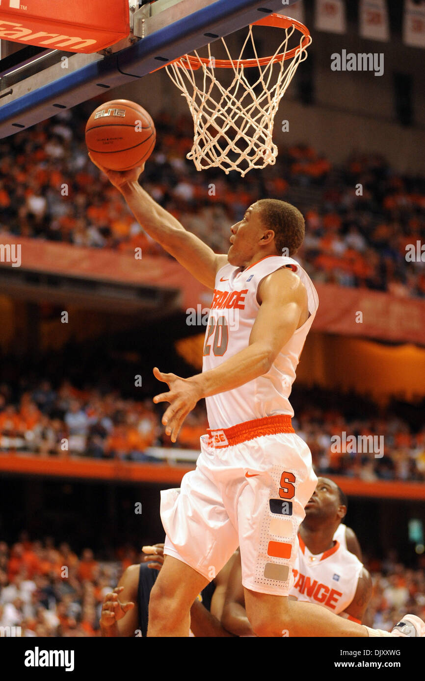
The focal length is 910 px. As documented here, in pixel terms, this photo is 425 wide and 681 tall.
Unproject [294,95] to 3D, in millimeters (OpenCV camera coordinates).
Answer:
(1739, -5218, 19453)

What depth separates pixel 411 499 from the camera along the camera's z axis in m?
15.7

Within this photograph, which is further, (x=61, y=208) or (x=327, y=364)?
(x=327, y=364)

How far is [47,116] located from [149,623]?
2.27 m

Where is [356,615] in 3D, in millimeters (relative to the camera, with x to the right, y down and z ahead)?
(747, 1431, 4754)

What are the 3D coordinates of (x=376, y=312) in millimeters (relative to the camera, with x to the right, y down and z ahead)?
(2812, -476, 15703)

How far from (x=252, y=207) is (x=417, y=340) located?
491 inches

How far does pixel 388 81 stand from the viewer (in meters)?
20.6

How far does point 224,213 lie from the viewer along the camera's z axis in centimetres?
1555

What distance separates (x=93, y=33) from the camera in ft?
12.3

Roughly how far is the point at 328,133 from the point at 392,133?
1.80 meters

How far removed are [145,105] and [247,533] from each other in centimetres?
1485

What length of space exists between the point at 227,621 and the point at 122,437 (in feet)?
29.4

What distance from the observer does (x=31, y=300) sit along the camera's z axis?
15383 millimetres

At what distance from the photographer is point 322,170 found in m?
18.4

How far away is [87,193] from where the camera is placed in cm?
1419

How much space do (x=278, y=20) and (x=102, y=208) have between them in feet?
32.0

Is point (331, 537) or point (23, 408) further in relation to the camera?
point (23, 408)

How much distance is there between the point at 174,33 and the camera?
3570mm

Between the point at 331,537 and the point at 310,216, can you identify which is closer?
the point at 331,537

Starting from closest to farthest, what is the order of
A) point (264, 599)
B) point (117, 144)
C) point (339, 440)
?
1. point (264, 599)
2. point (117, 144)
3. point (339, 440)

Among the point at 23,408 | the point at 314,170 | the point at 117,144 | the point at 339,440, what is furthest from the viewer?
the point at 314,170

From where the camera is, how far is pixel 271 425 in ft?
11.8
